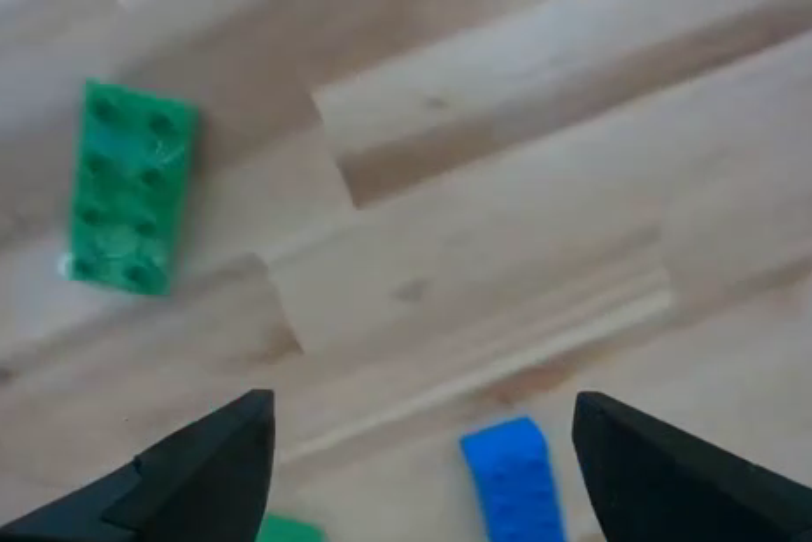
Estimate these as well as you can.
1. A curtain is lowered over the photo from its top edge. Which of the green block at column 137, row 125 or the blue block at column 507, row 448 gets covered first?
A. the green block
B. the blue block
A
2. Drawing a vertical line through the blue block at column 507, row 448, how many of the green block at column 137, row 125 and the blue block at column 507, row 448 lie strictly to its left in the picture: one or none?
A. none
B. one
B
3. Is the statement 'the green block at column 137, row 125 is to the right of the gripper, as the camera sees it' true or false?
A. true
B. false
B
